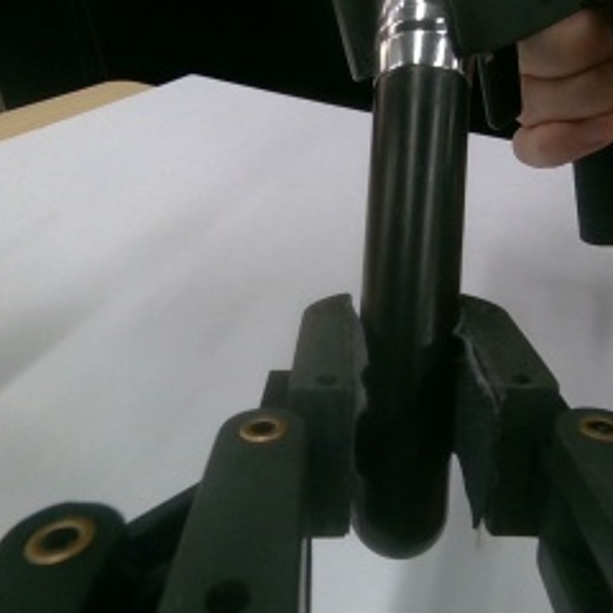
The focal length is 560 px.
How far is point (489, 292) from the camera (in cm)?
30.4
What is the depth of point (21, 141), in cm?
41.0
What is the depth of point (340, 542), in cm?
17.8
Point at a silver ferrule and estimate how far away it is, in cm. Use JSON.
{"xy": [412, 26], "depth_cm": 8.8}
